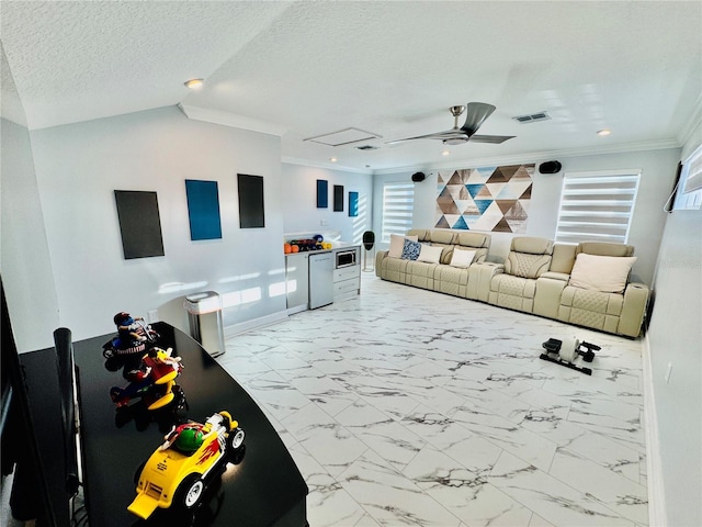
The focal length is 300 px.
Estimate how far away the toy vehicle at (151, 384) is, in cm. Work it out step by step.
Opposite edges: (114, 405), (171, 348)
True span ≈ 29.2 cm
Apparent span = √((171 − 114)² + (405 − 348)²) = 81 px
Depth = focal length × true span / apparent span = 300 × 29.2 / 81 = 108.1 cm
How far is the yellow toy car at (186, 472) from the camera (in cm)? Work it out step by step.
Opposite edges: (231, 414), (140, 519)
True span ≈ 33.4 cm
Apparent span = √((231 − 140)² + (519 − 414)²) = 139 px
Depth = focal length × true span / apparent span = 300 × 33.4 / 139 = 72.1 cm
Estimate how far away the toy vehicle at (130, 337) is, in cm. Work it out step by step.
Opposite edges: (106, 342), (155, 342)
True span ≈ 22.9 cm
Apparent span = 155 − 106 = 49 px
Depth = focal length × true span / apparent span = 300 × 22.9 / 49 = 140.2 cm
